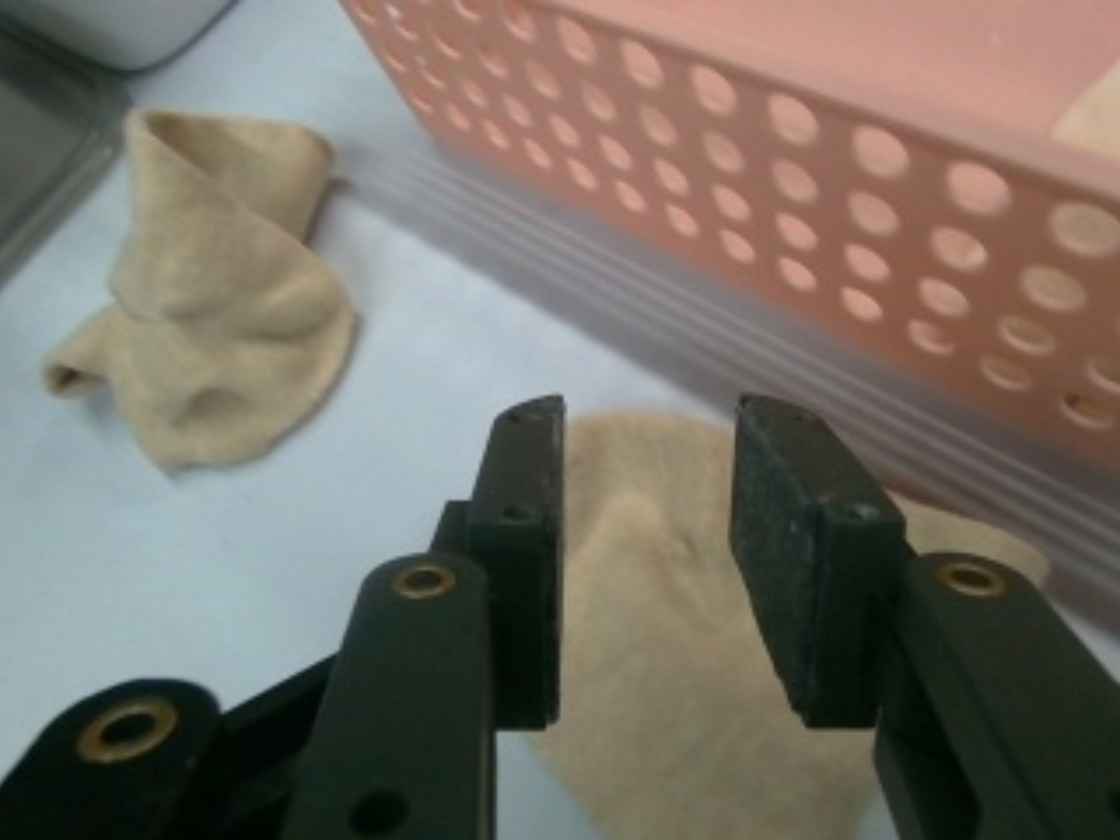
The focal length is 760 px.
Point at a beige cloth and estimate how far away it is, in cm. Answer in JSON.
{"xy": [218, 341], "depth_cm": 19.6}
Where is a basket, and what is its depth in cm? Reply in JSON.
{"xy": [806, 141], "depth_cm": 12.3}
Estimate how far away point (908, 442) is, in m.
0.166
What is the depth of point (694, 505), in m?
0.164
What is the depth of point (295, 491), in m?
0.198
